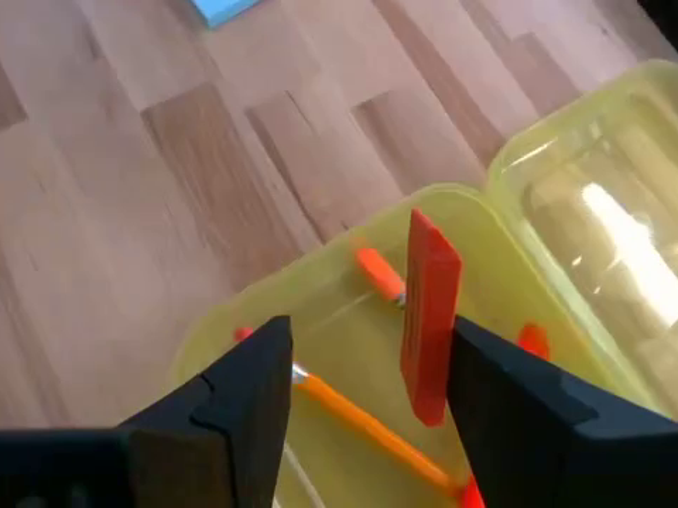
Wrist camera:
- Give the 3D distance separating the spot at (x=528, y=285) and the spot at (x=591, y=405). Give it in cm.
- It comes to 13.2 cm.
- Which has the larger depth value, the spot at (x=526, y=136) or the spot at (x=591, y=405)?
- The spot at (x=526, y=136) is farther.
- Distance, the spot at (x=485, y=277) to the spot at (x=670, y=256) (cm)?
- Just about 10.3 cm.
